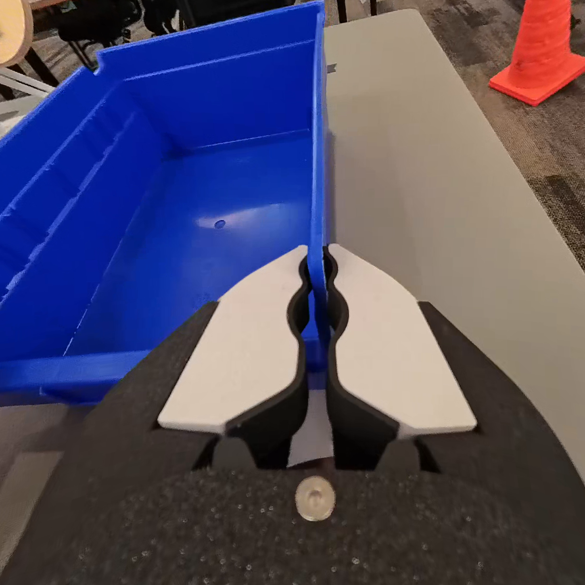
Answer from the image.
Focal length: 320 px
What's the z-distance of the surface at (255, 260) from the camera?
24.4 cm
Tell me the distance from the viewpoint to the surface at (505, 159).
23.9 cm
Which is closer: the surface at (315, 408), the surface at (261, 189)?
the surface at (315, 408)
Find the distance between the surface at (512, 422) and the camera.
6.2 cm
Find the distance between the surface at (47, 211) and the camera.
23.6 cm
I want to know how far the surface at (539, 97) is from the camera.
127.2 cm
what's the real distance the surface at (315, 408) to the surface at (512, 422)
12.3 cm
